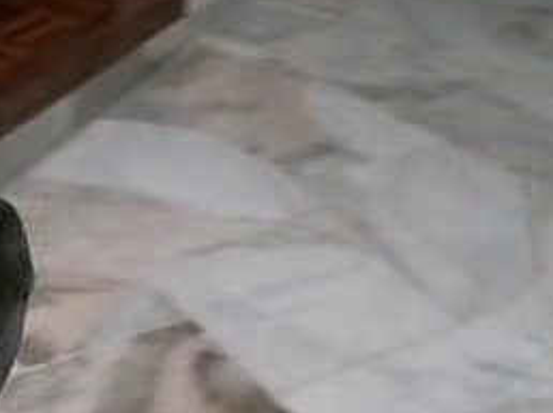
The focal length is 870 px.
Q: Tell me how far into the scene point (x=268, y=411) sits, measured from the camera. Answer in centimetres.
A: Its depth is about 111.0 centimetres.
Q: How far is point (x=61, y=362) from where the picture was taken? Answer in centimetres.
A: Close to 111.2 centimetres.
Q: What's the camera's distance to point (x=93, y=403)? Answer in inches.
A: About 42.0 inches.
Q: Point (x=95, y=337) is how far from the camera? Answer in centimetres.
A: 116.4 centimetres, roughly.
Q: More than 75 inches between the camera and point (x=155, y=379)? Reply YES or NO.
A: NO
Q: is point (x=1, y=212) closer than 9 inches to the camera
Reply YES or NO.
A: YES
